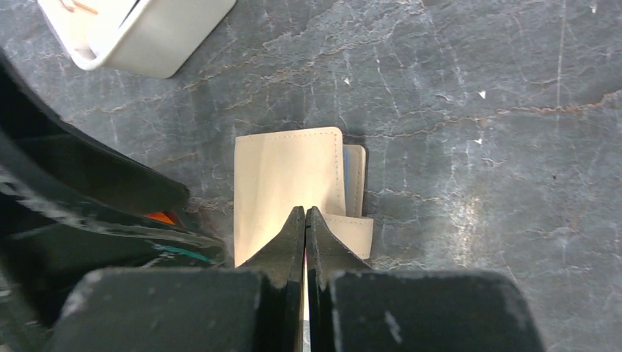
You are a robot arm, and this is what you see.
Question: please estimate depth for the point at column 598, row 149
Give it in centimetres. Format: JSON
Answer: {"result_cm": 14.6}

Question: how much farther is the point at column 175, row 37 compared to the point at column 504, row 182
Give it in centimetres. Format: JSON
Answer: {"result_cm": 3.6}

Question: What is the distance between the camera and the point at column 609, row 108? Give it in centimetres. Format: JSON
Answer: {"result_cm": 14.5}

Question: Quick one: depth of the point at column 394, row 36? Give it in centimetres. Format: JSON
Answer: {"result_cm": 17.6}

